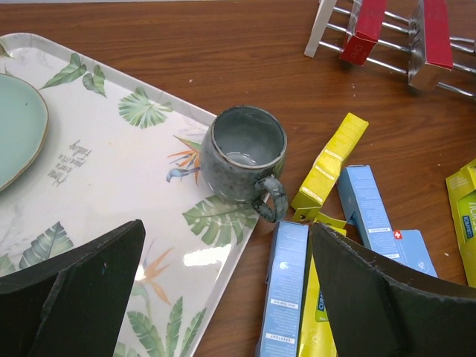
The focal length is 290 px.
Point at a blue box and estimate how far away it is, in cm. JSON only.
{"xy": [278, 341], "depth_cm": 26.1}
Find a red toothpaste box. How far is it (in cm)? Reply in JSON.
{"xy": [367, 14], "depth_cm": 45.7}
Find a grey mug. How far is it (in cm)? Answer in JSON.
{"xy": [245, 140], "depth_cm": 35.8}
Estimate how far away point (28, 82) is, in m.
0.398
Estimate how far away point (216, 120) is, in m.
0.296
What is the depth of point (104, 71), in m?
0.417
